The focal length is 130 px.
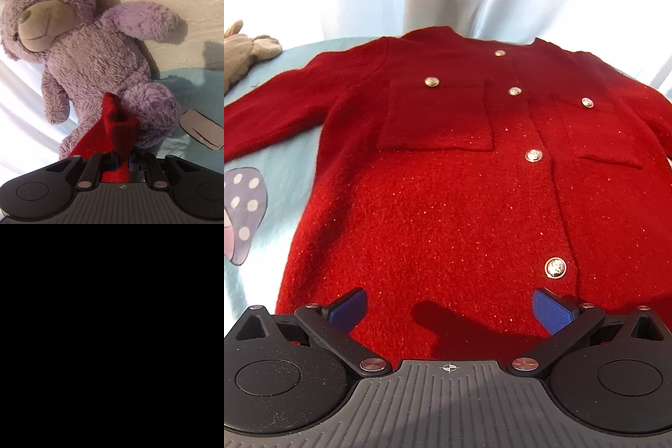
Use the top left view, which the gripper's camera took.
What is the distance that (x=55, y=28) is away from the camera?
12.3 cm

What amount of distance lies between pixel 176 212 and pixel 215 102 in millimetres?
147

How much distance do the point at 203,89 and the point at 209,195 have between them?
0.15 metres

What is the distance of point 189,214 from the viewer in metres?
0.03

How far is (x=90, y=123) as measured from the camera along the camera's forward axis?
0.643ft

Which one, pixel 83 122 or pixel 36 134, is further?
pixel 36 134

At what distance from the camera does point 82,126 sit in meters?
0.20

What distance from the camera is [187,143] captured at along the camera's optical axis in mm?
128

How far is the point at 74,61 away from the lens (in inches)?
6.18

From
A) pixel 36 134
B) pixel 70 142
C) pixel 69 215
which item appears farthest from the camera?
pixel 36 134

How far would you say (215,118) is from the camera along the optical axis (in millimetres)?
115

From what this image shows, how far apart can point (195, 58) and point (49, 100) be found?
10.10 inches

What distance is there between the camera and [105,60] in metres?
0.16

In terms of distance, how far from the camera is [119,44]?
149 mm

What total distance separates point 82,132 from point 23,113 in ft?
0.82

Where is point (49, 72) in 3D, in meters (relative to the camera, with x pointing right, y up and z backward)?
(-0.109, 0.069, -0.195)

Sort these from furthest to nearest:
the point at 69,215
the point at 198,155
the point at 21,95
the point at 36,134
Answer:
the point at 36,134 > the point at 21,95 > the point at 198,155 > the point at 69,215

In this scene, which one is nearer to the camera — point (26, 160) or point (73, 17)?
point (73, 17)

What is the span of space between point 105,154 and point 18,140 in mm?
363

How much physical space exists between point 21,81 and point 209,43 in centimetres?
44.0

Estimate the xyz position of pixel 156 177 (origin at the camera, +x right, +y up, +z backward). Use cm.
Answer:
(2.3, -3.5, -5.9)

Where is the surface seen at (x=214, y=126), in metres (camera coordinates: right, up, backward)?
(0.116, -0.016, -0.112)

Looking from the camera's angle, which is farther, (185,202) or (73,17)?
(73,17)
